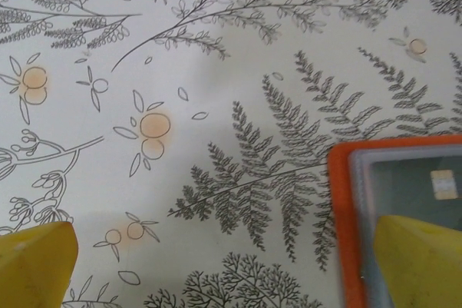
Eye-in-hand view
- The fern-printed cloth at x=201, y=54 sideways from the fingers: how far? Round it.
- Left: 1 centimeter.
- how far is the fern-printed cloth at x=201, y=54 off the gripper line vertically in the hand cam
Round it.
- Up: 4 centimeters.
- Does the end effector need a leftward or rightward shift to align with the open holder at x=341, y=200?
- Right.
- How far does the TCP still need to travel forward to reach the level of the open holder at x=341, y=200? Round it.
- 3 centimeters.
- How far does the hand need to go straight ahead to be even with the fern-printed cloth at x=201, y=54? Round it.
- 7 centimeters.
